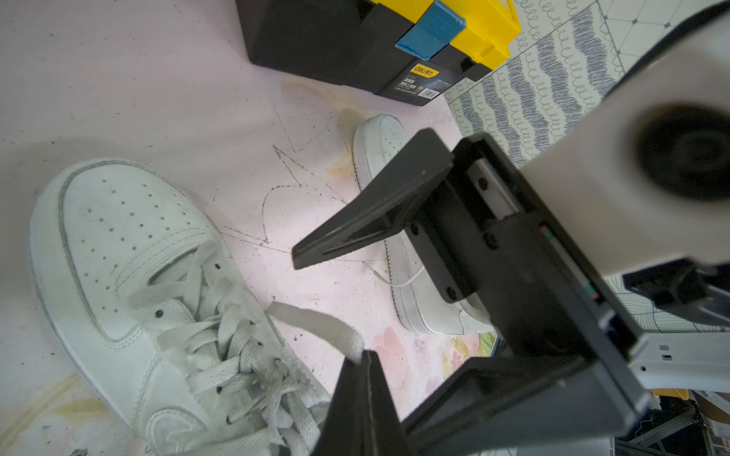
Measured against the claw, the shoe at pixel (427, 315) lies right.
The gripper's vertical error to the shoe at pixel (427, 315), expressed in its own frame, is 141 mm down.
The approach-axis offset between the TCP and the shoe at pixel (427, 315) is 161 mm.
